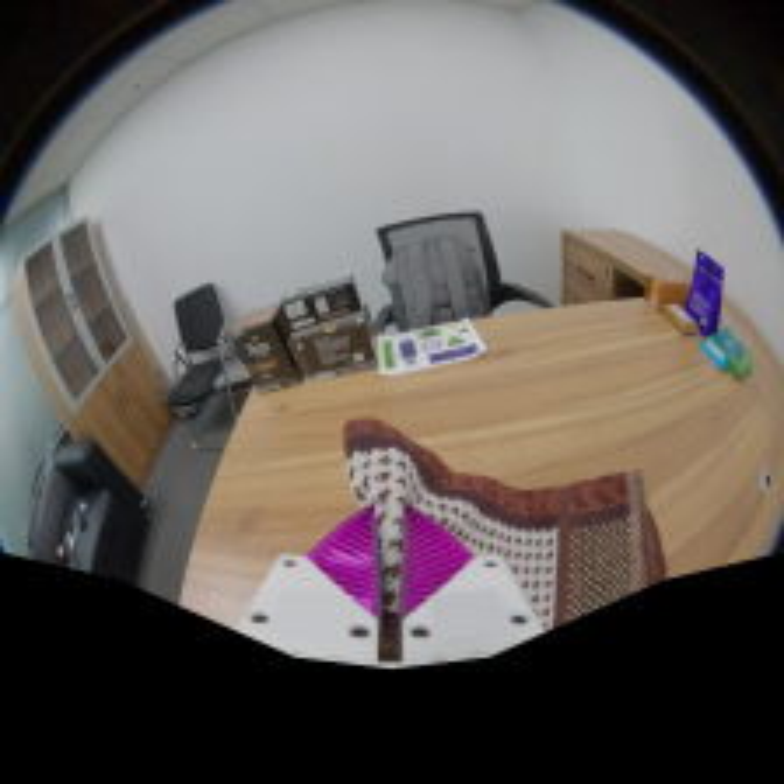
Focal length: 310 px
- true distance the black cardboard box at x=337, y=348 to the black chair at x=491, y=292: 76.9cm.
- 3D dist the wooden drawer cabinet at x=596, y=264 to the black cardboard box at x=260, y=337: 120.6cm.
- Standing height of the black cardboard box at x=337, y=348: 9.8cm.
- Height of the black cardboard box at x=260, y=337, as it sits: 14.8cm.
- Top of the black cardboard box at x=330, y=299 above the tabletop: 16.6cm.
